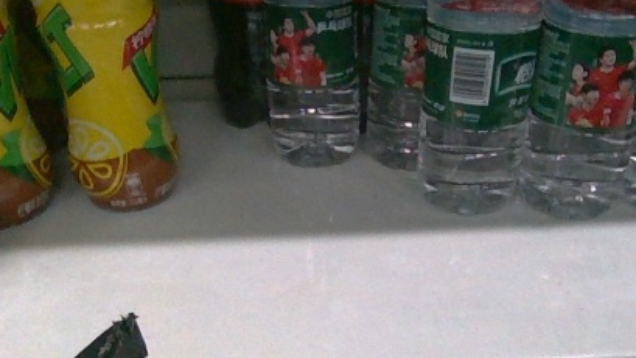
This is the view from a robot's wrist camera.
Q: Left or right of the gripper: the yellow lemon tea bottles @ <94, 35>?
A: left
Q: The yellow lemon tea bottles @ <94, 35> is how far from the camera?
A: 332 mm
